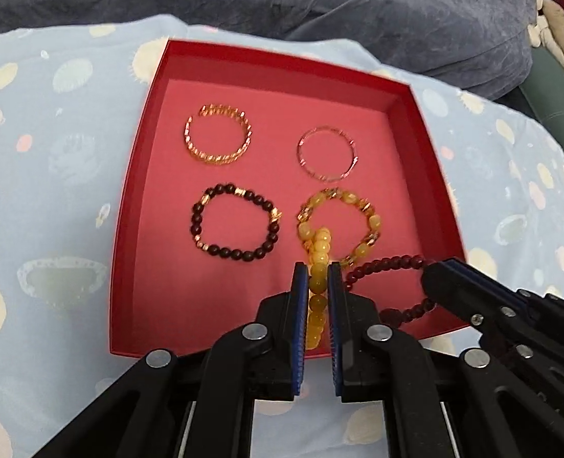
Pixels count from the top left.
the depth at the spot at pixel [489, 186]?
32.9cm
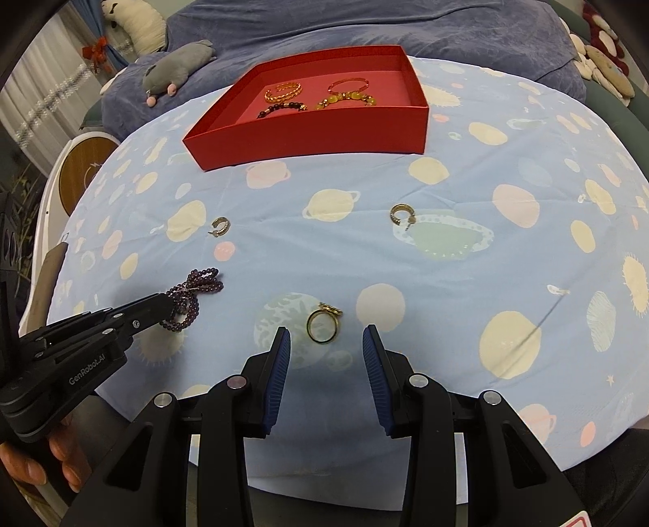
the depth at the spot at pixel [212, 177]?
24.0cm
